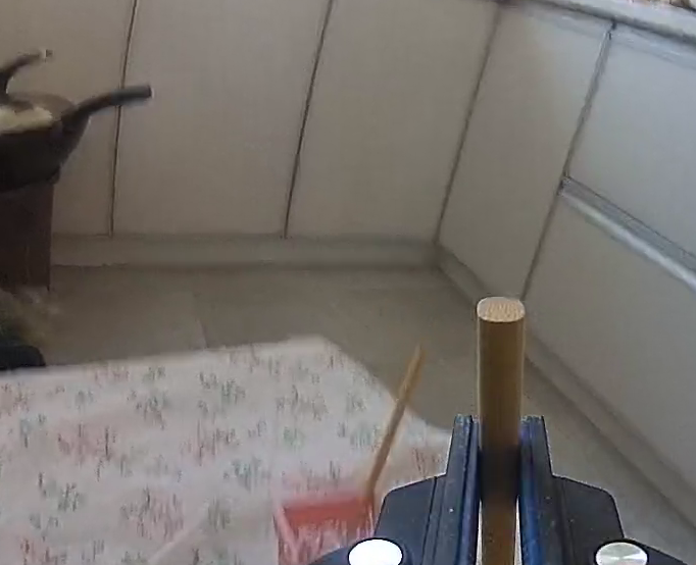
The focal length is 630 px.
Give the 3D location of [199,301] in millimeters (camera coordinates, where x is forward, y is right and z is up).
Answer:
(1326, -321, -39)

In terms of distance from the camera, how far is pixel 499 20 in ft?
4.392

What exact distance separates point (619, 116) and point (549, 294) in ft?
1.251

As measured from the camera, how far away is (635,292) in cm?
98.8

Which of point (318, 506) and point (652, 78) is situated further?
point (652, 78)

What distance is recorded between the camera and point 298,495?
1.775 ft

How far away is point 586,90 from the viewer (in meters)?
1.088

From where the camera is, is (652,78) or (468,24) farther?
(468,24)

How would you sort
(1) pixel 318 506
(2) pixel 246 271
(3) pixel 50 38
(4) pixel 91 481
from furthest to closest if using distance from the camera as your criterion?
1. (2) pixel 246 271
2. (3) pixel 50 38
3. (4) pixel 91 481
4. (1) pixel 318 506

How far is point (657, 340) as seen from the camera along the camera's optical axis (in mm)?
942

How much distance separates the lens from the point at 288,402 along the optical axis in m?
0.652

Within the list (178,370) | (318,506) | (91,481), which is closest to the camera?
(318,506)

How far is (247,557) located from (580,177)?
3.033 ft

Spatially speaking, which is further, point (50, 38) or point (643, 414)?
point (50, 38)

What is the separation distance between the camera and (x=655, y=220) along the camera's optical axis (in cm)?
94.2

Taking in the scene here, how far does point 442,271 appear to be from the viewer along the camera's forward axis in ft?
5.406

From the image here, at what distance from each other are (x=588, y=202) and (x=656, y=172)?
0.570 ft

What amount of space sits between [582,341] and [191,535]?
86.2 centimetres

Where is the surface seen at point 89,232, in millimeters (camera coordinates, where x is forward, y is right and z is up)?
(1297, -574, 106)

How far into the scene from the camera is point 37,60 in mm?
893

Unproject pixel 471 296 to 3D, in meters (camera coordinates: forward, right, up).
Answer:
(1.514, 0.301, -0.034)

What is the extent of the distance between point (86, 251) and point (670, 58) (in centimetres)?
122.4

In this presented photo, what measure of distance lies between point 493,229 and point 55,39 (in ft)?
3.359
